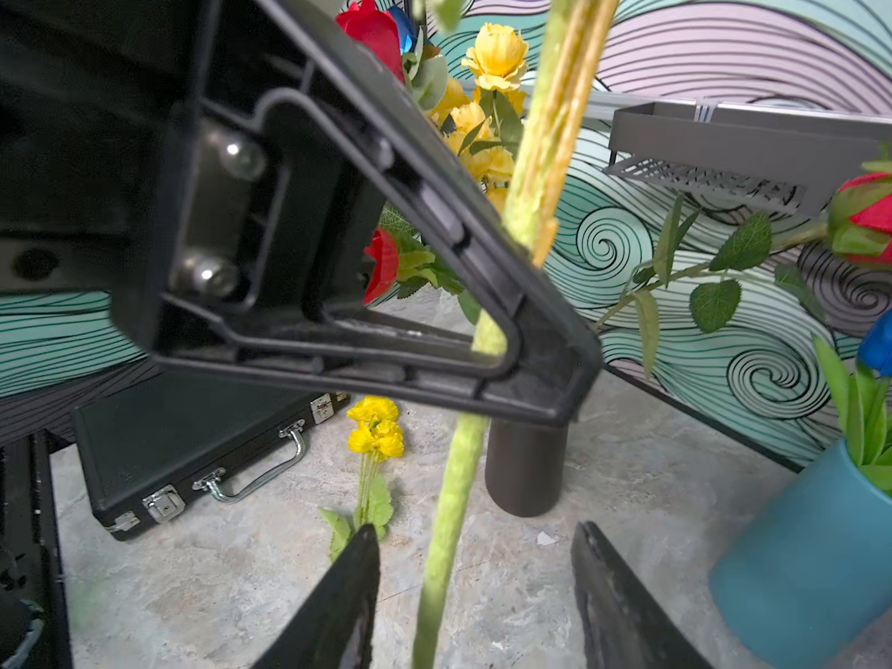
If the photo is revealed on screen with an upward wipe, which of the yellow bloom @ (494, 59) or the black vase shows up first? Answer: the black vase
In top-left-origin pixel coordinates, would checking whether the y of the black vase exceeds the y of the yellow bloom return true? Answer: yes
